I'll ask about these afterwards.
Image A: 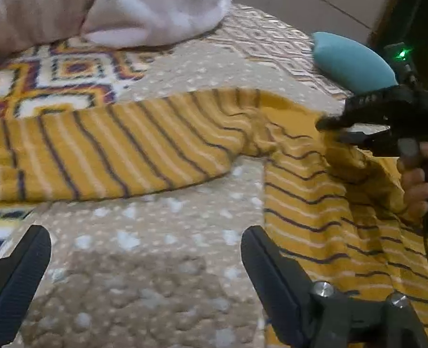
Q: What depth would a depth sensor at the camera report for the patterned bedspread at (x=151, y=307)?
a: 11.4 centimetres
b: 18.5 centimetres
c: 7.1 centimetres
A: b
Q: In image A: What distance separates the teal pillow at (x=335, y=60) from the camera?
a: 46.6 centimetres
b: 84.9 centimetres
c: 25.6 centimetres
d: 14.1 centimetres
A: b
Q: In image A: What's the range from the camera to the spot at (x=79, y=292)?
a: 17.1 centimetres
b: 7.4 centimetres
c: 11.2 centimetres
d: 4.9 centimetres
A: a
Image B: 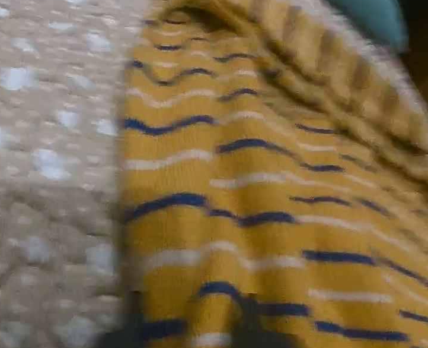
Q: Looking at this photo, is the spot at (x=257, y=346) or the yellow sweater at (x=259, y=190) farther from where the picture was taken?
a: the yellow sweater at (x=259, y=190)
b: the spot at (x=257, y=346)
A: a
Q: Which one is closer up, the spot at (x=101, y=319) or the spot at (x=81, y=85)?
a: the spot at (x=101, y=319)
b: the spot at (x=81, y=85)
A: a
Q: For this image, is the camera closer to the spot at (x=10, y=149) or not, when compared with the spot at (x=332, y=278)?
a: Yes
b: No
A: a
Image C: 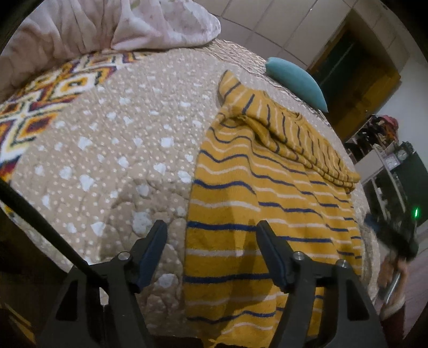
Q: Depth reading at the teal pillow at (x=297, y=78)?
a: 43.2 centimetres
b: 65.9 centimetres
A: b
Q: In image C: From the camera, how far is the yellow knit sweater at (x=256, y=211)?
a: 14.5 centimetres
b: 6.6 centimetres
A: a
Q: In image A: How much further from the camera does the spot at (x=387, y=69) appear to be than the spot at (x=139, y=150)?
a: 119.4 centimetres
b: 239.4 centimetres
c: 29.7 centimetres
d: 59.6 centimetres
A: d
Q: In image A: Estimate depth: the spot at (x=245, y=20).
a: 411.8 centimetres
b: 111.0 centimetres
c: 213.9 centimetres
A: b
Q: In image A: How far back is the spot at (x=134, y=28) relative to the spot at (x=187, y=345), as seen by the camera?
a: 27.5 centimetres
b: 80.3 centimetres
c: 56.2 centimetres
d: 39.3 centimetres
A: a
